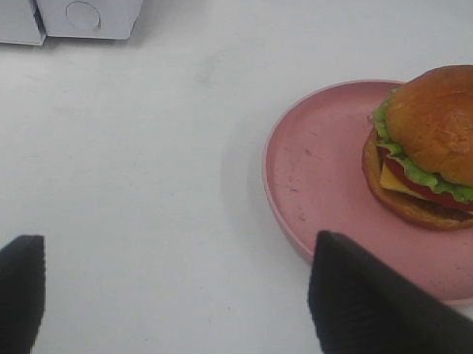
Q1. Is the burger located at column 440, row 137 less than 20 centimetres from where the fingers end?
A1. No.

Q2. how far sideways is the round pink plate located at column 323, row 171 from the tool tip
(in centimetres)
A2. Right: 13.1 centimetres.

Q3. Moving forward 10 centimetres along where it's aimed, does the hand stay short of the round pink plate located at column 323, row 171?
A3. Yes.

